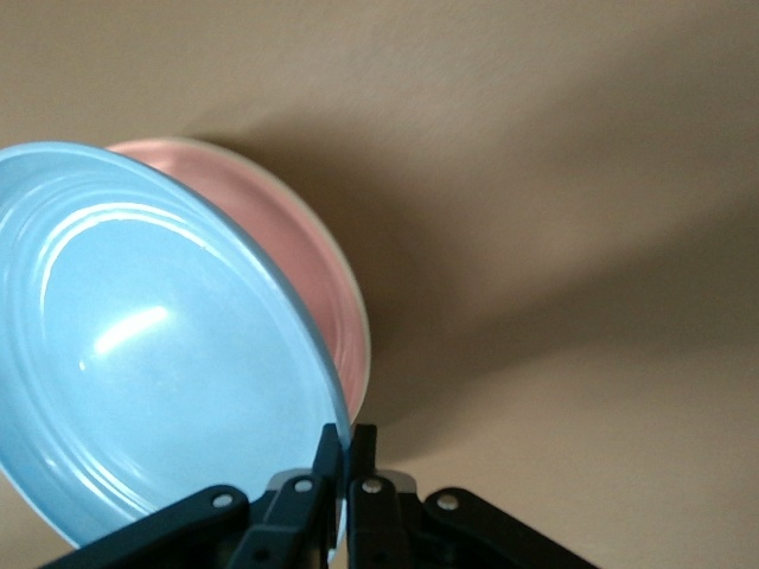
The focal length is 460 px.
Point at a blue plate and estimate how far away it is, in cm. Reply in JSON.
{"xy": [167, 370], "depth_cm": 18.8}
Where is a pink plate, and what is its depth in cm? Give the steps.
Pixel: (235, 184)
Endpoints: (173, 138), (369, 359)
Size in pixels = sqrt((369 - 173)**2 + (359 - 138)**2) = 295 px
Real size ~ 15.2 cm
Depth = focal length * real size / size in pixels = 460 * 15.2 / 295 = 23.7 cm
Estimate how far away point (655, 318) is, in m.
0.204
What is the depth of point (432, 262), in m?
0.226
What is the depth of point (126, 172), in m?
0.148
